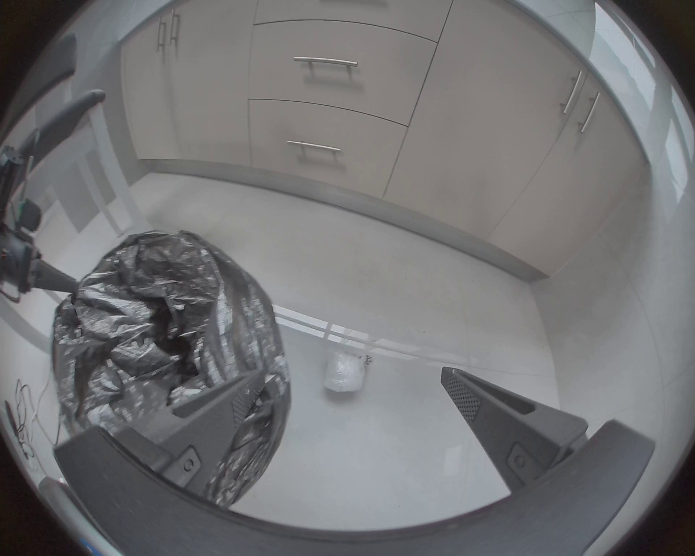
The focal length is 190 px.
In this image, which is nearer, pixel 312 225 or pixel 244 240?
pixel 244 240

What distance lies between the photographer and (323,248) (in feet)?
1.74

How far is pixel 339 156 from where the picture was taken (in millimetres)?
472

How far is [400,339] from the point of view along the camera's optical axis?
1.348 ft

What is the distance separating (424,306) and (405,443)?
0.33 meters

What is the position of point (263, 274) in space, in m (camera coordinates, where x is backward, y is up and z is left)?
(-0.437, 0.009, 0.209)

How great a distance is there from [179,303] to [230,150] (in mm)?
636

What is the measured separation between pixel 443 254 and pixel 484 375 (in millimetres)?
421

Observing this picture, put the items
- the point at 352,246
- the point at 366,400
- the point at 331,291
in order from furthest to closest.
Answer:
1. the point at 352,246
2. the point at 331,291
3. the point at 366,400

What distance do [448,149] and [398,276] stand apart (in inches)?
14.54

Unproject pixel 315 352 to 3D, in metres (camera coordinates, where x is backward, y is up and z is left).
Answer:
(-0.358, -0.149, 0.066)

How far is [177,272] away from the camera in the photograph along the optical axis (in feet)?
0.43

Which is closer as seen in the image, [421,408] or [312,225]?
[421,408]

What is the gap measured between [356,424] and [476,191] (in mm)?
645

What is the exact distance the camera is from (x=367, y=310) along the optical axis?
439 millimetres

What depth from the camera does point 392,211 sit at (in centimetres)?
62.8

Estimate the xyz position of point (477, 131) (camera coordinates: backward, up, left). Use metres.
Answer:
(-0.326, 0.359, -0.317)

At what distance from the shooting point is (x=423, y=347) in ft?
1.34

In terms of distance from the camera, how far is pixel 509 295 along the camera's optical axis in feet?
1.96

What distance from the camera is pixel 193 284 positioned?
0.438 ft

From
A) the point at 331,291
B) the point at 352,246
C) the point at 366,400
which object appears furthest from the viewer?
the point at 352,246

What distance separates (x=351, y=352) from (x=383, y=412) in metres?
0.14

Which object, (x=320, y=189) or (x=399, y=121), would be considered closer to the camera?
(x=399, y=121)
